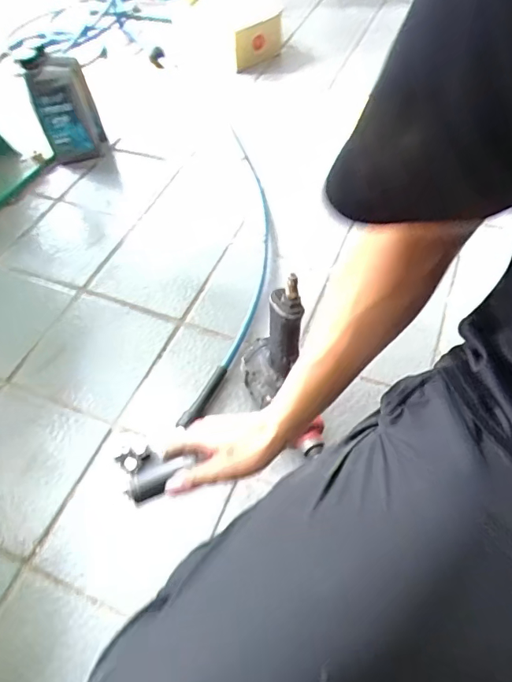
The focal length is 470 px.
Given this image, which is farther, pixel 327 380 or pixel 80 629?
pixel 80 629

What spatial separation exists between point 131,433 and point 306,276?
39.7 cm

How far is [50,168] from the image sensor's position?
109.1 centimetres

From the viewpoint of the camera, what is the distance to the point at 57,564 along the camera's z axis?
1.947 feet

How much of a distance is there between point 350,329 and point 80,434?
46.7cm

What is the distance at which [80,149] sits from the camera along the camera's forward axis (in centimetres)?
110.8

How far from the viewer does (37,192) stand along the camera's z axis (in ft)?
3.42

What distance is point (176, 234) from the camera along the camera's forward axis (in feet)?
3.25

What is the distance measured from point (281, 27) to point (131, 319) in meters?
1.02

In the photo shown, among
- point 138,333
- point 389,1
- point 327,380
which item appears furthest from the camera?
point 389,1

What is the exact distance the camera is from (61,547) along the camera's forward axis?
1.983ft

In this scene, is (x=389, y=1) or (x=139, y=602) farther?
(x=389, y=1)

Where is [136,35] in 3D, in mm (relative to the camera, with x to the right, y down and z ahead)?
(-392, -1004, 1539)

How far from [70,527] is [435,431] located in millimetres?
500

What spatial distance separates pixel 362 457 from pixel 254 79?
49.78 inches

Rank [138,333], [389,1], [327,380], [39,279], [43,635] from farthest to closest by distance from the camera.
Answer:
[389,1], [39,279], [138,333], [43,635], [327,380]

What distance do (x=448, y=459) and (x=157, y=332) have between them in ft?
1.86

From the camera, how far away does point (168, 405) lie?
70.7cm

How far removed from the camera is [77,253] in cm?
93.7

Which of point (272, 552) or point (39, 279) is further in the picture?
point (39, 279)

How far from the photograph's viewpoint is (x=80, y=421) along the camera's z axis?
70.0 cm

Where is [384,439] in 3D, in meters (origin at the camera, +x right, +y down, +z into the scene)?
(0.095, 0.073, 0.349)

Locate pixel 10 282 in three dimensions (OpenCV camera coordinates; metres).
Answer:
(-0.450, -0.108, 0.860)
